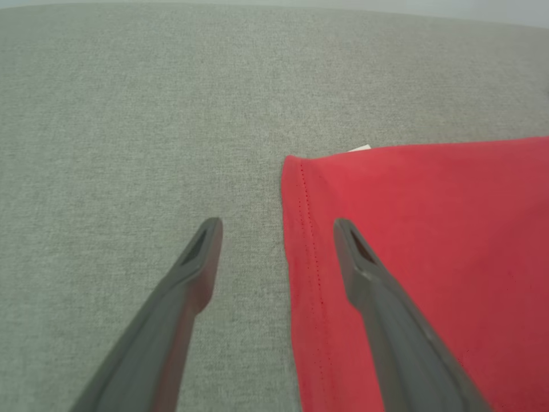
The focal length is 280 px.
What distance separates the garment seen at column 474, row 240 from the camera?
It's about 172 mm away.
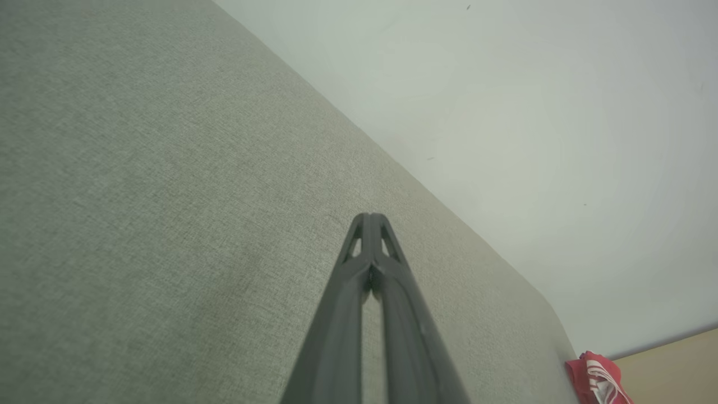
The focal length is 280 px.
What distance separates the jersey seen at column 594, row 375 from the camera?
It's about 405 mm away.
